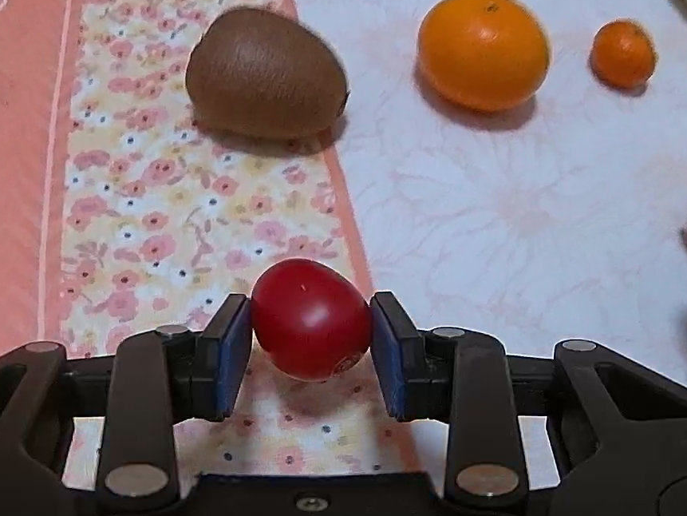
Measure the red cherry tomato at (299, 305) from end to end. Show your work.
True size ≈ 3.2 cm
Opposite edges: (270, 267), (347, 368)
Size in pixels = √((347 − 270)² + (368 − 267)²) = 127 px
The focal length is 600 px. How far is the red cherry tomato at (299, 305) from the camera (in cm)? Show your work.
Depth = focal length × true size ÷ size in pixels = 600 × 3.2 ÷ 127 = 15.1 cm
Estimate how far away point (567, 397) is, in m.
0.09
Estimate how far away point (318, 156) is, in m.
0.23
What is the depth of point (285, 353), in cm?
14.1
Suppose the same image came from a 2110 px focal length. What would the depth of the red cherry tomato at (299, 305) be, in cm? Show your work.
Depth = focal length × true size ÷ size in pixels = 2110 × 3.2 ÷ 127 = 53.2 cm
